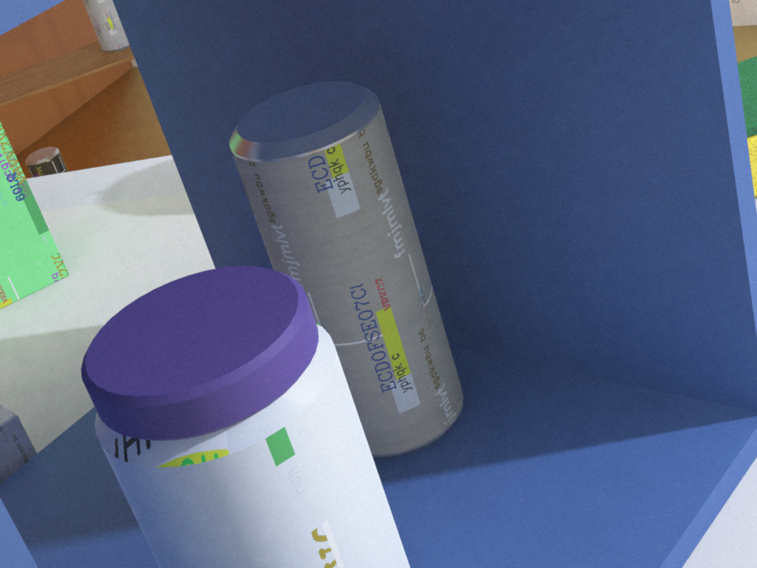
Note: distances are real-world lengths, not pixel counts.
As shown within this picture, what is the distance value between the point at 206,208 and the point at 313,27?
137 mm

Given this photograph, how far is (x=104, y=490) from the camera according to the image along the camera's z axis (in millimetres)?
508

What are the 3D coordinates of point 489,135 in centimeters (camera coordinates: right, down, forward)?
(3.9, -5.2, 45.1)

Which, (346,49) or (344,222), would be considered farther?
(346,49)

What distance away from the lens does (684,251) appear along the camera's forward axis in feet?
1.395

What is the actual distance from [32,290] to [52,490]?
8.21 inches

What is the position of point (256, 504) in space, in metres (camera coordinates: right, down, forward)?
(-0.033, 0.059, 0.341)

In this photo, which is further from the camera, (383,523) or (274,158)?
(274,158)

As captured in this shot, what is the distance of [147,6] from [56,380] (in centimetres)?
19.3

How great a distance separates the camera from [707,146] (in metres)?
0.396

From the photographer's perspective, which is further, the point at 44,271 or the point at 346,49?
the point at 44,271

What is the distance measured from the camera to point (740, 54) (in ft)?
9.470

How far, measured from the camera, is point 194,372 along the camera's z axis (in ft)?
1.090

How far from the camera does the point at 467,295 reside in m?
0.506

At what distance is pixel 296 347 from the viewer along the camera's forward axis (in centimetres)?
34.0

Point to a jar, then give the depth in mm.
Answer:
(237, 428), 334 mm

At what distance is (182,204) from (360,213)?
34.6 centimetres

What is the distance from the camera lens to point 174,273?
678 mm
